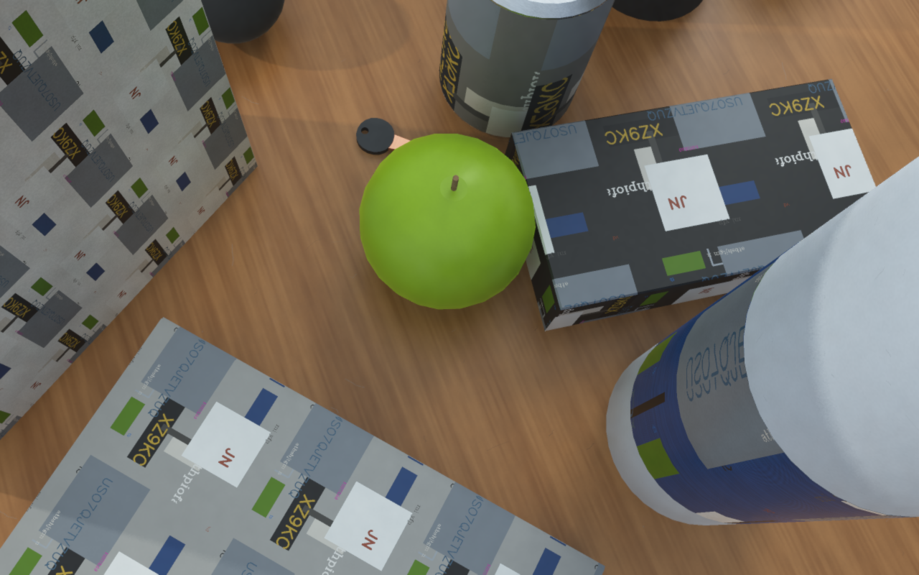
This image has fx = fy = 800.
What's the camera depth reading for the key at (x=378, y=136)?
I'd say 414 millimeters.
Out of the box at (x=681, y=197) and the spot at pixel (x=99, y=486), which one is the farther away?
The box at (x=681, y=197) is further.
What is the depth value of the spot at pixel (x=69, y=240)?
It's about 305 millimeters away.
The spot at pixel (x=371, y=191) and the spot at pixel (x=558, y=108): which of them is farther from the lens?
The more distant is the spot at pixel (x=558, y=108).
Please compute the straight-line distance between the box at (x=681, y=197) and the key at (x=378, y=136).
That's roughly 156 millimeters.
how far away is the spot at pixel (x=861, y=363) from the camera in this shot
Somewhere near 180 millimeters.
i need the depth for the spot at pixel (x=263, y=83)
I'd estimate 422 millimeters.
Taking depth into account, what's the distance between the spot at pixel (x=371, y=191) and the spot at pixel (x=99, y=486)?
Roughly 167 millimeters in a straight line.
